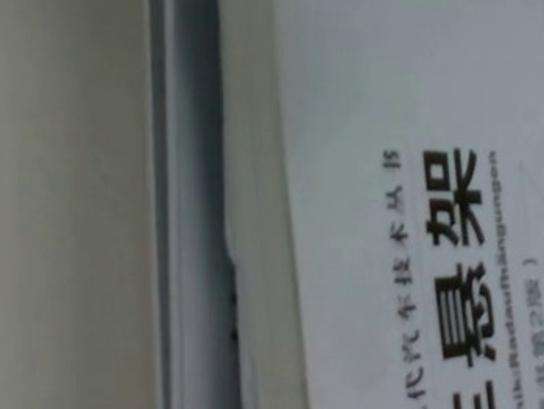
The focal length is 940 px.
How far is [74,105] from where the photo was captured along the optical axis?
10.58 inches

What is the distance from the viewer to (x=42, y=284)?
0.834 feet

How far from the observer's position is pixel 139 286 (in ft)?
0.901

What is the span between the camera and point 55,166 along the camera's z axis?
262 millimetres

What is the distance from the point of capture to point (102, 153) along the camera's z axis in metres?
0.273

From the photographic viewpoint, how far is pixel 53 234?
259mm

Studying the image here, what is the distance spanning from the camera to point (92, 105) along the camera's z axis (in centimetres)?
27.3

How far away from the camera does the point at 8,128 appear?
25.4 cm

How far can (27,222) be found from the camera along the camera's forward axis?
254mm
